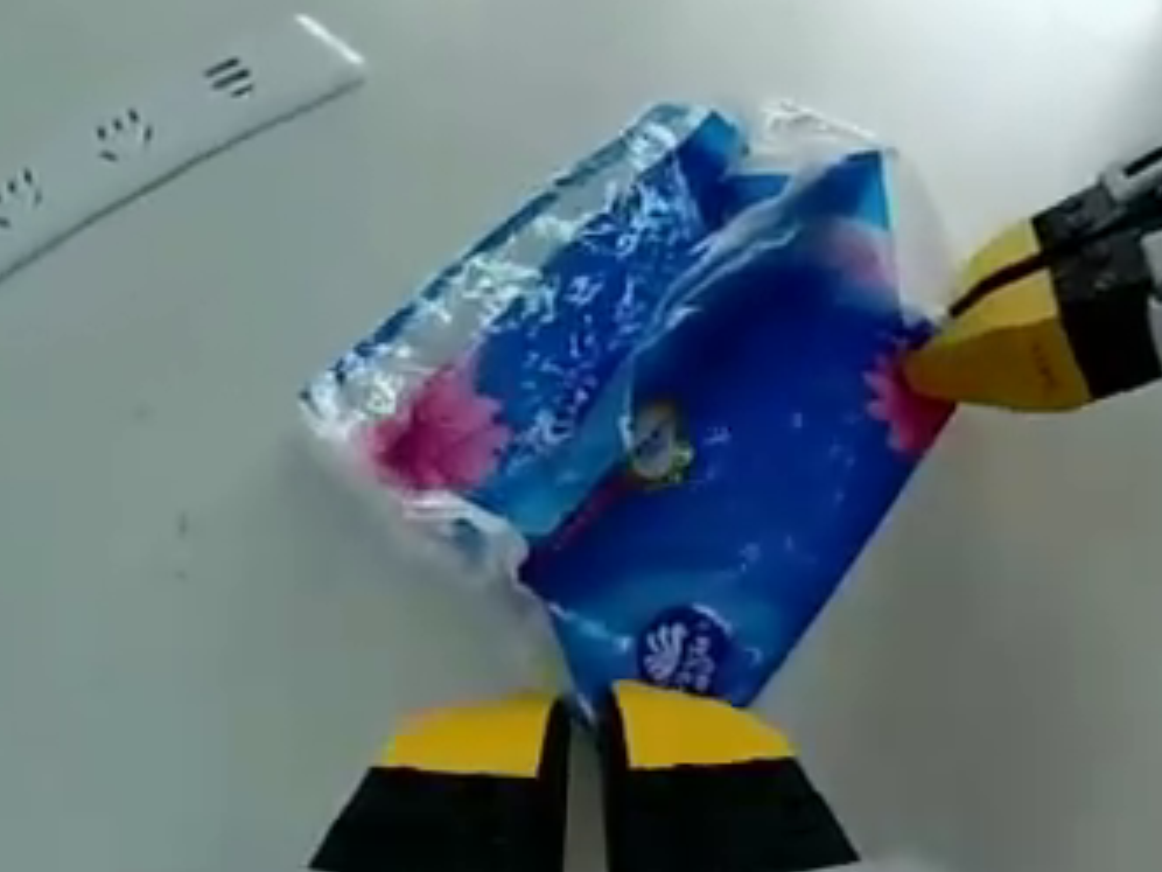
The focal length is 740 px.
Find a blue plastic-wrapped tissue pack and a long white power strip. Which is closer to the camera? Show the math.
Blue plastic-wrapped tissue pack: pixel (645, 414), depth ≈ 14.7 cm
Long white power strip: pixel (288, 71), depth ≈ 22.0 cm
Compare the depths: 14.7 < 22.0
Closer to the camera: blue plastic-wrapped tissue pack
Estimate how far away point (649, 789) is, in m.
0.075
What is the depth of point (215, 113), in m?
0.205
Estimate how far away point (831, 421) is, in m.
0.156
